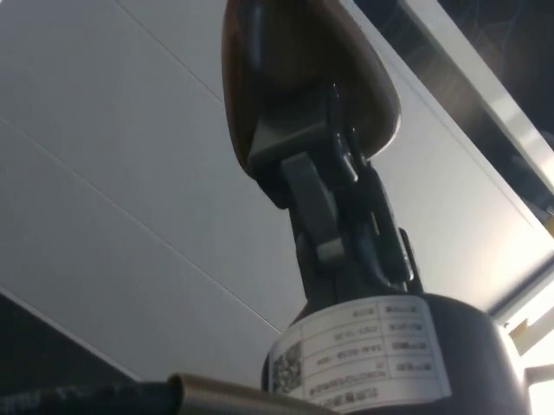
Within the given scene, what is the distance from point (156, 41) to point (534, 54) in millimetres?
2257

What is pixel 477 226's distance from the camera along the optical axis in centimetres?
171.5

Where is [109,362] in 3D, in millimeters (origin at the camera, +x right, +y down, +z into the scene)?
(-556, 481, 1746)

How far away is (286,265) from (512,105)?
1.323 meters

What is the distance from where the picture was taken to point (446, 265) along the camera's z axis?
1750 mm

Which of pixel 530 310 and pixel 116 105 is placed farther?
pixel 530 310

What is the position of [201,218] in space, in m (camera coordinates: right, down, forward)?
(-0.230, 0.005, 1.564)

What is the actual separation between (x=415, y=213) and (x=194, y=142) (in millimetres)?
729

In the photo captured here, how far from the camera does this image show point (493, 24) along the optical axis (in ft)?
8.891

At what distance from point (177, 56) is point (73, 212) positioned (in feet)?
1.755

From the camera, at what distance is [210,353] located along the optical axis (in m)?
1.768

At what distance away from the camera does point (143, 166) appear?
1.475m

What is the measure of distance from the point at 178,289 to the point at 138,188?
1.159 ft

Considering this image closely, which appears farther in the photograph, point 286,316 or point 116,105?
point 286,316

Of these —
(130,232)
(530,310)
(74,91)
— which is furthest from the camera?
(530,310)

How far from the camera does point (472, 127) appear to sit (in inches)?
107.27

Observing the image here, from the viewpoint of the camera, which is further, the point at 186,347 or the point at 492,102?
the point at 492,102

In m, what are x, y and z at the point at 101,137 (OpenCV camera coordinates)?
(-0.476, -0.215, 1.426)

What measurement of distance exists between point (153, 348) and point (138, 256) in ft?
1.123

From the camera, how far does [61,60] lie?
132.7 centimetres

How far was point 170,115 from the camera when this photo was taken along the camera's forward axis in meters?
1.422

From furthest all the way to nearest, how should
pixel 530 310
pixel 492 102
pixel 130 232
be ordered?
pixel 492 102 > pixel 530 310 > pixel 130 232

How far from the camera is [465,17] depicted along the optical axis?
105.24 inches
